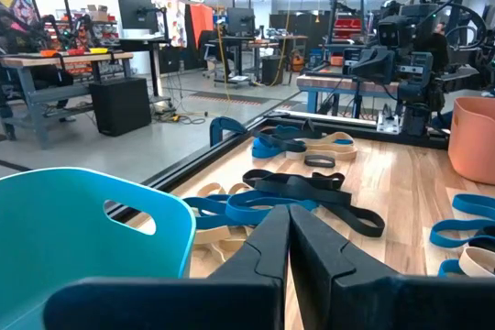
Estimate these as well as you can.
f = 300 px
(1) How far from the tips of my gripper is the teal basket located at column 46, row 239 in centimetres? Just the number.
Solution: 26.2
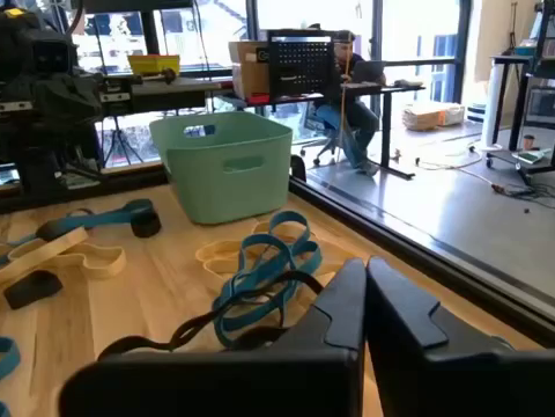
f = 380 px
(2) How far from the tips of my gripper is the teal basket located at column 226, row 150 in centimetres? Just the number.
Solution: 41.5
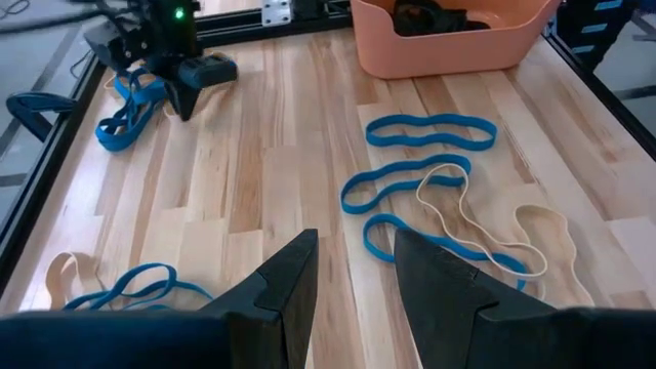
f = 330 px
(3) How far from the tips of my gripper is the orange basket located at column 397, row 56 in centimetres? Just the number.
Solution: 39.2
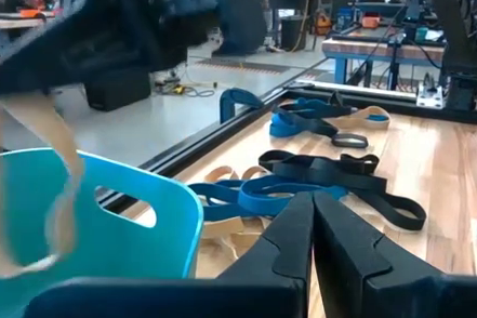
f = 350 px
(4) How far from the tips of my gripper is the teal basket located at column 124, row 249 in centimetres? Just the number.
Solution: 21.3
